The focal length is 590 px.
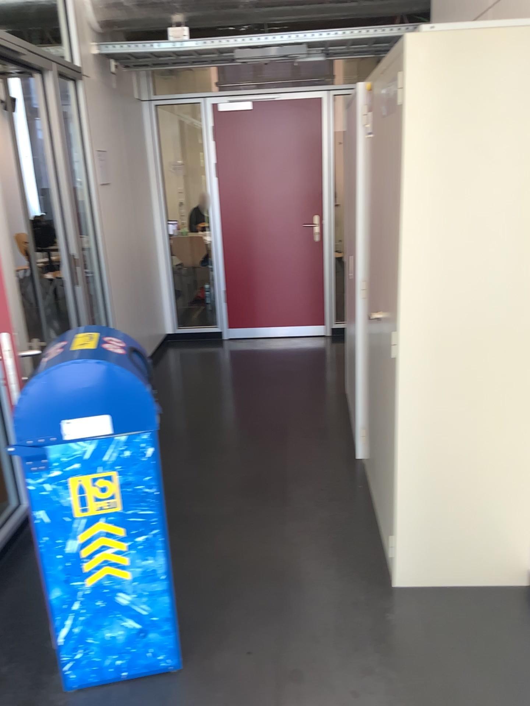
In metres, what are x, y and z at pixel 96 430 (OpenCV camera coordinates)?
(-0.47, 0.22, 1.63)

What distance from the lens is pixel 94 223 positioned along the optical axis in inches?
149

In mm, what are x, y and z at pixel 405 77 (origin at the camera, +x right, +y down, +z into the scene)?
(412, -809, 1732)

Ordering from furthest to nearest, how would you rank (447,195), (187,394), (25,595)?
1. (187,394)
2. (25,595)
3. (447,195)

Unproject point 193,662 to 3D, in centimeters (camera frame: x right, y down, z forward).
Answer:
(-24, 102, 193)

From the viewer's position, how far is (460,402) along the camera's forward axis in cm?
202

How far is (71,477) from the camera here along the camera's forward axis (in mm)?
1651

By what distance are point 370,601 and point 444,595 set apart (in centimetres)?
28

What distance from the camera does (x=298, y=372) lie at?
457 centimetres

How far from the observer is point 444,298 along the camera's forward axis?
75.4 inches

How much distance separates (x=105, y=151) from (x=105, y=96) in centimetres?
40

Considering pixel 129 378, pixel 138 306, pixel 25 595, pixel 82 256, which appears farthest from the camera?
pixel 138 306

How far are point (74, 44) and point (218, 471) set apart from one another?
259 cm

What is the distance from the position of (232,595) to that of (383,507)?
679mm

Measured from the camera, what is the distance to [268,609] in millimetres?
2141

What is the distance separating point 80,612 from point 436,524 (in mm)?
1260

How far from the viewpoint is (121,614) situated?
1809mm

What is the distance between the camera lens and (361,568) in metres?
2.33

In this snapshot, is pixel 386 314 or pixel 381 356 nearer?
pixel 386 314

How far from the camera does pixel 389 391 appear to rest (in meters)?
2.05

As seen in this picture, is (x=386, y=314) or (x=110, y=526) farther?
(x=386, y=314)

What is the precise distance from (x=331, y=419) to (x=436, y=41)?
7.98 feet

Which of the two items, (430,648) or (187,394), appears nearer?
(430,648)
